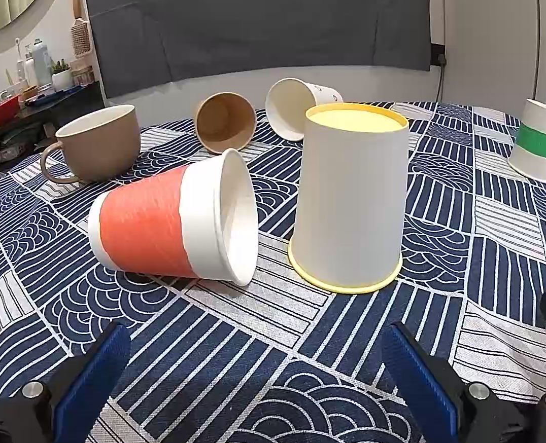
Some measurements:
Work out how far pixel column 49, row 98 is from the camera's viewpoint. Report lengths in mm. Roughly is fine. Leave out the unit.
704
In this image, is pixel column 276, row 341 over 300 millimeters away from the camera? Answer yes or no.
no
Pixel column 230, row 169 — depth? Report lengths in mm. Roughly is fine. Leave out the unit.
172
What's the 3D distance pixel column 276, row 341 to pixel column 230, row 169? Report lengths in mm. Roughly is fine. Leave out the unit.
96
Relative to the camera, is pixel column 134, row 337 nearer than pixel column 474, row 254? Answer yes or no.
yes
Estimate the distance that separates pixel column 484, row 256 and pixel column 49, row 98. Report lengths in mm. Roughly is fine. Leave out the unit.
1041
